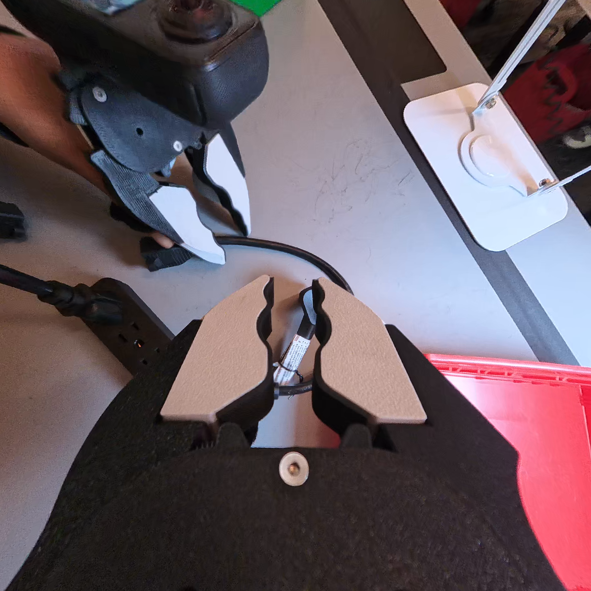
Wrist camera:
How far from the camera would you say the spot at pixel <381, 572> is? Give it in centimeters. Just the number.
3.8
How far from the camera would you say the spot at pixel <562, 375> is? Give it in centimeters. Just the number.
18.1
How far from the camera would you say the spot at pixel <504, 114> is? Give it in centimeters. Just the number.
34.8
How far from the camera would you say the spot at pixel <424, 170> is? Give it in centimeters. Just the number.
31.4
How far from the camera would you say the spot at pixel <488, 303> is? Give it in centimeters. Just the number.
28.9
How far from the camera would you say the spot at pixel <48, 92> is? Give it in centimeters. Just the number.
13.3
